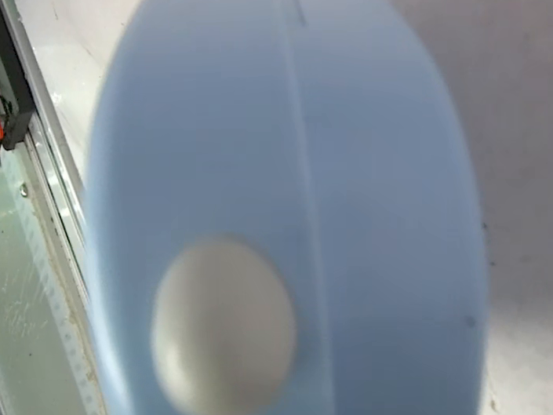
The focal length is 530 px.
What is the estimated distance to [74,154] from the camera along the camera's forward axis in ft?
1.027

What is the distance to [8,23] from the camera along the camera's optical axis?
1.156ft

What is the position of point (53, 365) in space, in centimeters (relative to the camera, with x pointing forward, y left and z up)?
(48.2, 18.7, -12.1)

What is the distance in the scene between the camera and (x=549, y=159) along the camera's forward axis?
101mm

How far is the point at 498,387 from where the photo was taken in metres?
0.128

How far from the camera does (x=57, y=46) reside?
0.288 m

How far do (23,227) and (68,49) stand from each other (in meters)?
0.210

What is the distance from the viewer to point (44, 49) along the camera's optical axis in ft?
1.006

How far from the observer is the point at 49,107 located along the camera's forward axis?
33.4cm

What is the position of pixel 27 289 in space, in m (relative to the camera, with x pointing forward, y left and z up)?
(0.491, 0.215, -0.062)

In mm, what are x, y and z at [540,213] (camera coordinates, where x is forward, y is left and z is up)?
(106, -54, -1)

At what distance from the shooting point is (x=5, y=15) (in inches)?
13.95

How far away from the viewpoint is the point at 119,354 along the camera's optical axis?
56mm
